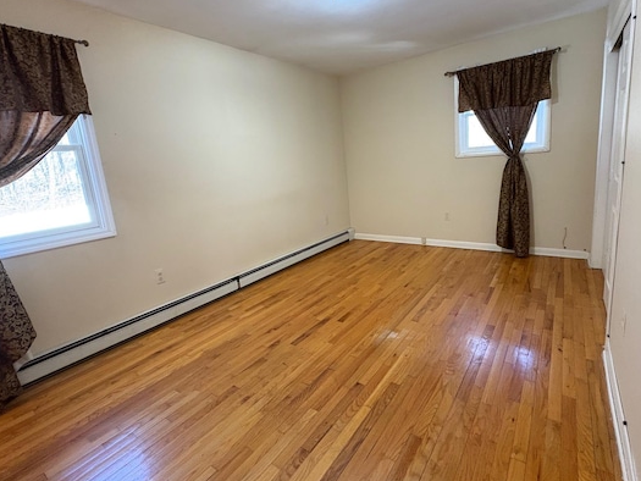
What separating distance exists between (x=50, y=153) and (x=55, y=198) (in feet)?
1.02

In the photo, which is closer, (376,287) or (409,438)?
(409,438)

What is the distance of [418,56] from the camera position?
12.8 feet

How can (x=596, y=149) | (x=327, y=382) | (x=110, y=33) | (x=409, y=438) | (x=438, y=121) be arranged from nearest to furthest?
(x=409, y=438) < (x=327, y=382) < (x=110, y=33) < (x=596, y=149) < (x=438, y=121)

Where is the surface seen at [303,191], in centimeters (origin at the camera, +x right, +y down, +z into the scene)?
(-21, -65, 426)

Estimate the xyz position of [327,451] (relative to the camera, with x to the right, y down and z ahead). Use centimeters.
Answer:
(4, 93, 153)

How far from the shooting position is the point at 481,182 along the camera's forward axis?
3.83 meters

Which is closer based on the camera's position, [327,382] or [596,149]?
[327,382]

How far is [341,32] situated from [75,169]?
254 cm

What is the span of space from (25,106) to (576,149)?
15.0 ft

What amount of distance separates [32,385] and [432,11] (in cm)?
407

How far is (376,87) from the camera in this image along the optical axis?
4362 mm

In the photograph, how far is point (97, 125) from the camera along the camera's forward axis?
245cm

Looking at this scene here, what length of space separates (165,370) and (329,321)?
1.17m

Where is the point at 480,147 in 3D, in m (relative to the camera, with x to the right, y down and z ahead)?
(1.94, -1.13, 3.80)

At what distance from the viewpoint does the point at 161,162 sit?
2830 mm

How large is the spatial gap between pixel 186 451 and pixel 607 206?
3709mm

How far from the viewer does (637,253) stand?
1325mm

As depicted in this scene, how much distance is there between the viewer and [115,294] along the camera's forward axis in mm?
2656

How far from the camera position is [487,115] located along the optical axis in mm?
3498

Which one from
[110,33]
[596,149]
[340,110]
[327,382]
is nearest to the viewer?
[327,382]

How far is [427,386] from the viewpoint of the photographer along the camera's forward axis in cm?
185

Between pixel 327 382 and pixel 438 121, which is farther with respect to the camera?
pixel 438 121
